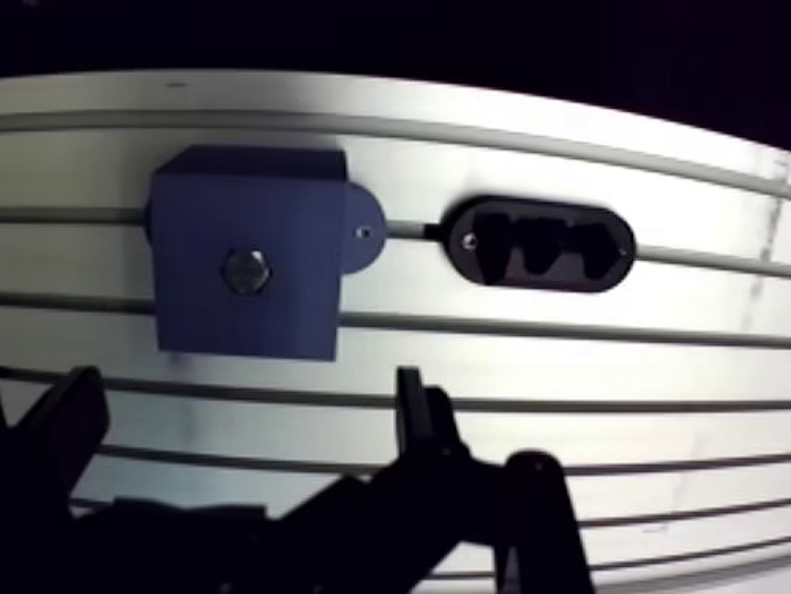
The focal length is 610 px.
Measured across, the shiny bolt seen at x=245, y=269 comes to 2 centimeters.
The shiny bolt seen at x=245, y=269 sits 23 centimeters from the camera.
